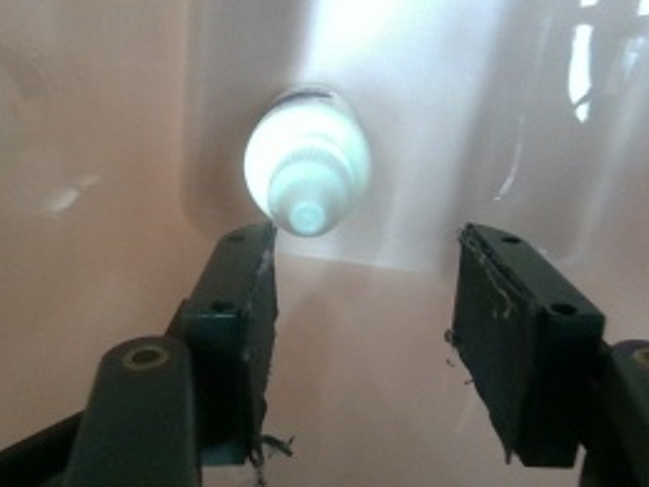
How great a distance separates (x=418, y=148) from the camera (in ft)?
0.561

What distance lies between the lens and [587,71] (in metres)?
0.162

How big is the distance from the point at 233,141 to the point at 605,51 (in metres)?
0.114

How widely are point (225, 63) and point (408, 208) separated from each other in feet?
0.239

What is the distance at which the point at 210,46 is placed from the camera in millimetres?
159

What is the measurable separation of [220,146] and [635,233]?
5.24 inches

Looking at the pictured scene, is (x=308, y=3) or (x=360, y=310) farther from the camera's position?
(x=360, y=310)

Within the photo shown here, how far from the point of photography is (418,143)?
171 millimetres

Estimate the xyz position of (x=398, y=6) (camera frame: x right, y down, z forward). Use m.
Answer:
(0.021, -0.068, 0.155)

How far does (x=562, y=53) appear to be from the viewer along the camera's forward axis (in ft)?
0.525

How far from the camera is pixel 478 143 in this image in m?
0.171

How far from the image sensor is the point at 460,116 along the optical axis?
16.7 centimetres

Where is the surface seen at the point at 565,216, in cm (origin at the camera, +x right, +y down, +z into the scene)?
(7.9, -0.9, 17.9)

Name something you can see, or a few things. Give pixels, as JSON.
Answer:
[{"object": "small white bottle", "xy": [305, 176]}, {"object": "pink box wall", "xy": [33, 133]}]

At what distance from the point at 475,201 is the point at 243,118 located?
0.259 feet

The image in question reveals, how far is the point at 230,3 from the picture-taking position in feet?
0.508
